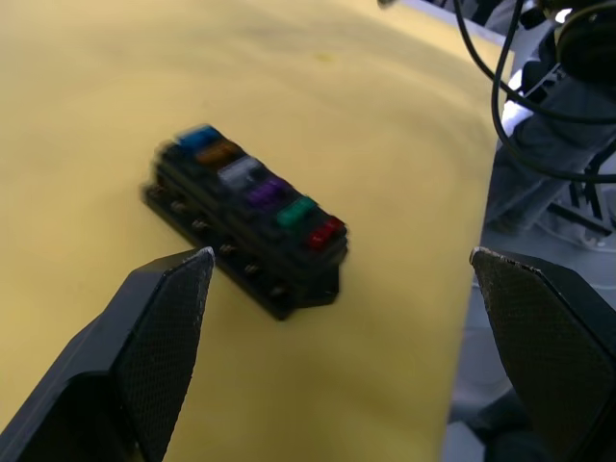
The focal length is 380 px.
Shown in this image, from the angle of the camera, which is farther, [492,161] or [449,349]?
[492,161]

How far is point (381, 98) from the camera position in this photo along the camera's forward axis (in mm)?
326

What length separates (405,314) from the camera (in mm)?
180

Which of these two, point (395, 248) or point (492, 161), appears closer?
point (395, 248)

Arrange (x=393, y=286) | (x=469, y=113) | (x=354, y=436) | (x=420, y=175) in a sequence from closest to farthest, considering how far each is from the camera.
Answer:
1. (x=354, y=436)
2. (x=393, y=286)
3. (x=420, y=175)
4. (x=469, y=113)

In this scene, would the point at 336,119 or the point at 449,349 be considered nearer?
the point at 449,349

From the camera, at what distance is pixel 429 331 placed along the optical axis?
177mm

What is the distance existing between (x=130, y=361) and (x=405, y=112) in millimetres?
306

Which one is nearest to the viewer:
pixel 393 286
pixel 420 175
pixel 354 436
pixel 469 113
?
pixel 354 436

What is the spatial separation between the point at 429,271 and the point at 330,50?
10.25 inches

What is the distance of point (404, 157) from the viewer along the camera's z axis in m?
0.271

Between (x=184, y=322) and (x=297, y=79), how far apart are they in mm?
268

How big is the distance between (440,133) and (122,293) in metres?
0.293

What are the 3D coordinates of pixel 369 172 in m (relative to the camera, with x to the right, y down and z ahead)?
(0.039, -0.035, 0.247)

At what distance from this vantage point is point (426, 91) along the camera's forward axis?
35.8cm

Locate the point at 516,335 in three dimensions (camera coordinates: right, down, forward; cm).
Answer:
(4.6, 2.4, 8.3)

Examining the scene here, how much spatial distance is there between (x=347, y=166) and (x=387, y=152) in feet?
0.139

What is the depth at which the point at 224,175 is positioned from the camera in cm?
17.0

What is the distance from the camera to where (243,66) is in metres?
0.299

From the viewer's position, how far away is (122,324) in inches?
2.51

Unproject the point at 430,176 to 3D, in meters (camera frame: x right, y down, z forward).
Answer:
(0.085, -0.035, 0.265)

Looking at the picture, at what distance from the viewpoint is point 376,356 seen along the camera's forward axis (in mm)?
161
